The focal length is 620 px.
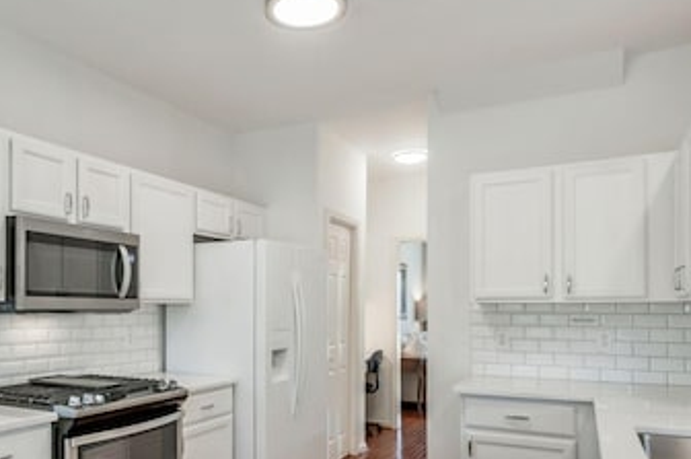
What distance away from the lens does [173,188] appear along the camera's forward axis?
12.0ft

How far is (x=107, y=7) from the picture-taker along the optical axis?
2926mm

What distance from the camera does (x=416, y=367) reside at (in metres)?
7.73

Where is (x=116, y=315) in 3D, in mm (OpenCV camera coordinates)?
(-1395, 521, 3566)

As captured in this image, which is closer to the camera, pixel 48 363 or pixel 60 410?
pixel 60 410

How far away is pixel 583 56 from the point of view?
3.83 metres

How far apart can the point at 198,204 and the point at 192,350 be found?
0.94 meters

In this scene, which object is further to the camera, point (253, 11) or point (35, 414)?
point (253, 11)

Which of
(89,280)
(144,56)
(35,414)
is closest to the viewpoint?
(35,414)

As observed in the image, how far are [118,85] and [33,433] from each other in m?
2.32

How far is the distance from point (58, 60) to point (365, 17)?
1.65 meters

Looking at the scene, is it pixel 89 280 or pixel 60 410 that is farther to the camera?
pixel 89 280

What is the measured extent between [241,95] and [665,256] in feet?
8.56

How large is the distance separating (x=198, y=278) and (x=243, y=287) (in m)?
0.34

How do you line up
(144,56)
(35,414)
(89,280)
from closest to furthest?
1. (35,414)
2. (89,280)
3. (144,56)

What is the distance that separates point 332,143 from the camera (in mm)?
5092

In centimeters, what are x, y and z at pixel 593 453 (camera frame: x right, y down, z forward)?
(109, 101, 287)

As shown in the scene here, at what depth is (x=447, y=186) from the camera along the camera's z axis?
4116 millimetres

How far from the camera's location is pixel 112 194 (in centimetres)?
315

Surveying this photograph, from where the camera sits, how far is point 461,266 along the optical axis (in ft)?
13.2

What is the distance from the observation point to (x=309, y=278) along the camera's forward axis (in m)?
4.22

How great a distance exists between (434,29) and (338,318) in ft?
8.25

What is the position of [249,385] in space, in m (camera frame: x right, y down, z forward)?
(-0.58, 0.95, 3.62)
